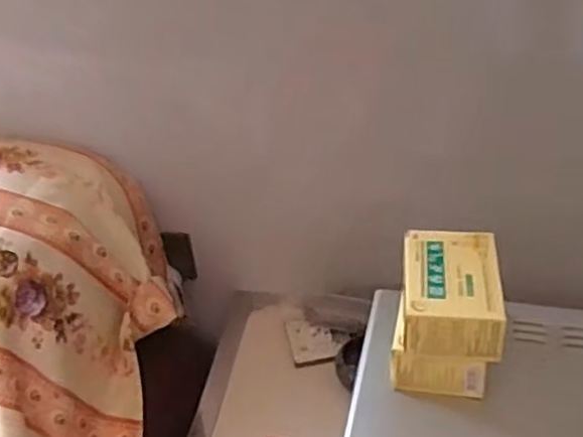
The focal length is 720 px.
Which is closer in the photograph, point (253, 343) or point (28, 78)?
point (253, 343)

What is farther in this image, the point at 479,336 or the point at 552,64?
the point at 552,64

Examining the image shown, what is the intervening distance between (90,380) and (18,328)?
127 mm

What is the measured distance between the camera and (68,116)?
4.403 ft

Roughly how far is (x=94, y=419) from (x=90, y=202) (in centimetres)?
25.9

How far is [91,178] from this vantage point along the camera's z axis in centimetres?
90.2

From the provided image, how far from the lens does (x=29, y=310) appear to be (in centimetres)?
78.4

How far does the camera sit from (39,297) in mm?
791

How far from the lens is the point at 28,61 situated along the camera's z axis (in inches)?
49.43

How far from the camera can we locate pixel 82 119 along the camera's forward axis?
1.363 metres

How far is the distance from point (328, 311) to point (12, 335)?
0.401 metres

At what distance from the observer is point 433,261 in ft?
1.796

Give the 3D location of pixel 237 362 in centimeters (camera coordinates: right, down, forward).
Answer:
(-7.3, 19.4, 96.5)

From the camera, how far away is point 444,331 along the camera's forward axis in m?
0.502

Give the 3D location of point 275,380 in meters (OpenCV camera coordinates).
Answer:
(-0.021, 0.212, 0.940)

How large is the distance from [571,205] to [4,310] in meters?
0.715

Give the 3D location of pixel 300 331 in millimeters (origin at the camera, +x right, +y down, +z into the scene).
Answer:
(12, 156, 989)

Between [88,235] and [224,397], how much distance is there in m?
0.271

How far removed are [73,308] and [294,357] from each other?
0.305m

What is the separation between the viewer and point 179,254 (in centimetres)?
107.3

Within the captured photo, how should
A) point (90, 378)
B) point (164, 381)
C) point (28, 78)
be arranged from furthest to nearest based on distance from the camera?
point (28, 78)
point (164, 381)
point (90, 378)

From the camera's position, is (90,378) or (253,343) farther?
(253,343)

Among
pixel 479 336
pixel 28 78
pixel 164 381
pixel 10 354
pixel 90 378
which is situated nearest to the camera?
pixel 479 336
